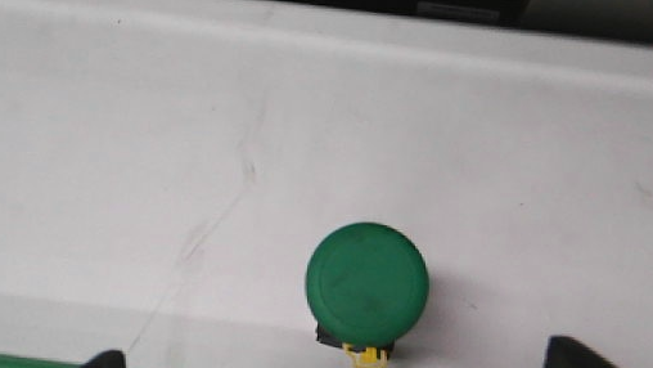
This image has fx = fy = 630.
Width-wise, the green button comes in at 3.6 cm.
